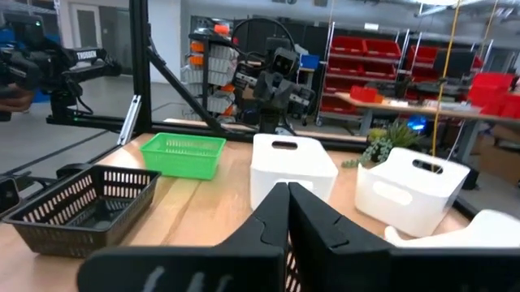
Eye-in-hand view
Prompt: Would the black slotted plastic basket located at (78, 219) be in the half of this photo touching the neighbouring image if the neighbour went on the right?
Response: no

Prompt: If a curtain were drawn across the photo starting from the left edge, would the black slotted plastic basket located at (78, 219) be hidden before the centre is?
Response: yes

